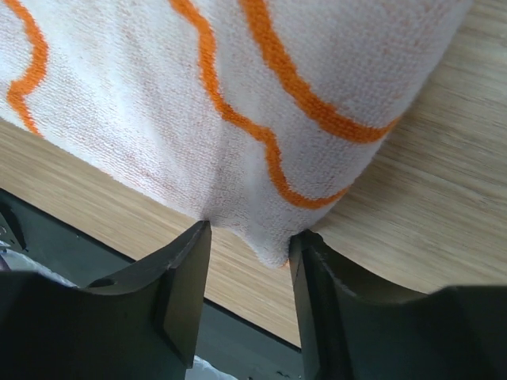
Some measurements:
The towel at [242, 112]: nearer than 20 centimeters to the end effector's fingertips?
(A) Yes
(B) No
(A)
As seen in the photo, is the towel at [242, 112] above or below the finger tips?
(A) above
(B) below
(A)
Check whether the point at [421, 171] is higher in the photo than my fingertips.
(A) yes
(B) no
(A)
